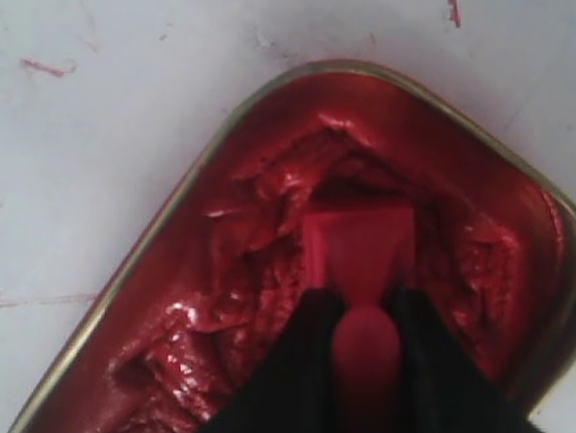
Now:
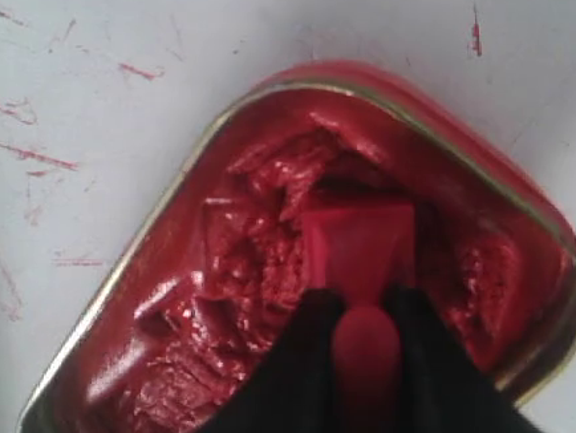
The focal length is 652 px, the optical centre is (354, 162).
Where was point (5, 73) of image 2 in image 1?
out of view
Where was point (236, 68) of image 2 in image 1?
[166, 57]
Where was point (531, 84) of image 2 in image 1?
[523, 58]
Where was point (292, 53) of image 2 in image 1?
[233, 36]
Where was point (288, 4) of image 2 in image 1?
out of view
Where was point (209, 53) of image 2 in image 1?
[130, 41]
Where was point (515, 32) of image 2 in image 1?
out of view
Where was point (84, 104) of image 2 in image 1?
out of view
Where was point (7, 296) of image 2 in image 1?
out of view
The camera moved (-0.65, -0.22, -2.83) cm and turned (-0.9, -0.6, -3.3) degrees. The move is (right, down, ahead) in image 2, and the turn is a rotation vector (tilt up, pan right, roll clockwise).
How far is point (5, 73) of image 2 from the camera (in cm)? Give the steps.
Same point in image 1: out of view, so can't triangulate
Estimated depth ≈ 15.9 cm
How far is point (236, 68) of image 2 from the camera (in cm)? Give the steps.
Same point in image 1: (166, 57)
Lens distortion: small
Without the rotation = (166, 57) rotated by (0.9, 0.6, 3.3) degrees = (179, 36)
Shift in x = 179 − 236 = -57 px
Pixels from centre = 179 − 354 = -175 px
Depth = (focal length × move right − pixels from centre × move ahead) ÷ shift = (652 × (-0.65) − (-175) × (-2.83)) ÷ (-57) = (-423.8 − 495.25) ÷ (-57) = -919.05 ÷ (-57) = 16.1 cm
